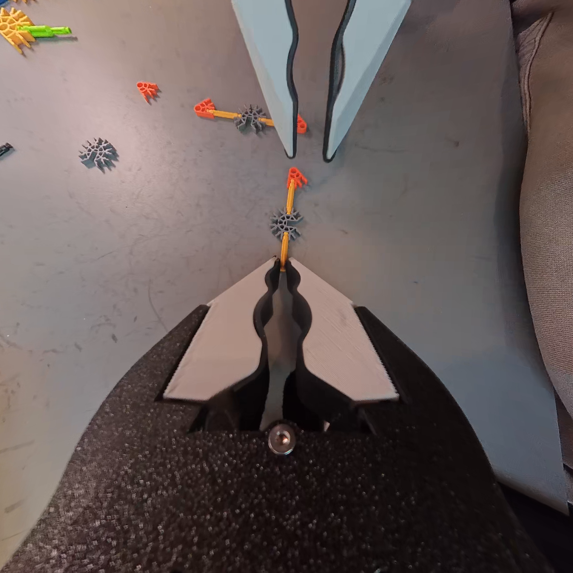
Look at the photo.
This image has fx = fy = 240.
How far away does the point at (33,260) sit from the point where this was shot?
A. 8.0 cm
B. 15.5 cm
B

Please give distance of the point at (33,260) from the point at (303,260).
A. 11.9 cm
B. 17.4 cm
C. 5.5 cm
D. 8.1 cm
B

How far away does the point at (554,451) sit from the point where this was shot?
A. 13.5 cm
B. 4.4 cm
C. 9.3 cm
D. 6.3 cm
A

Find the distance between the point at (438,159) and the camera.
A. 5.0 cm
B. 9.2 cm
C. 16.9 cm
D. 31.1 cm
C

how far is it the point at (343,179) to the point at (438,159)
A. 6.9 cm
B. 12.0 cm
A

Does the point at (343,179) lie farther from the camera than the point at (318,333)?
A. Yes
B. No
A

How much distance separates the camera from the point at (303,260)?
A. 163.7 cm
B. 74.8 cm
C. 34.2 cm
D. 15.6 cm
D

